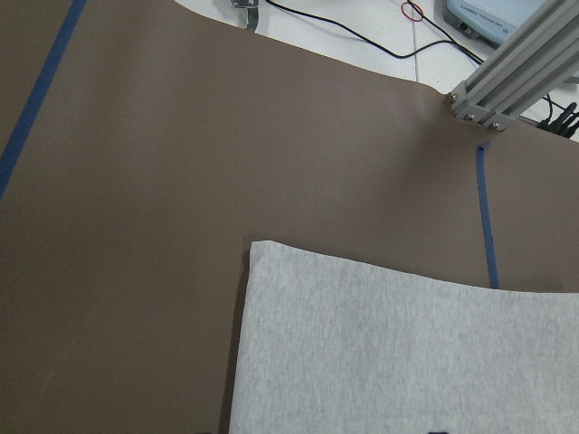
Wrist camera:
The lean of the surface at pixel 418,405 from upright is 89 degrees.
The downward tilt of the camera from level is 60 degrees.
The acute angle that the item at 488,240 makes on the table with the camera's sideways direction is 83 degrees.
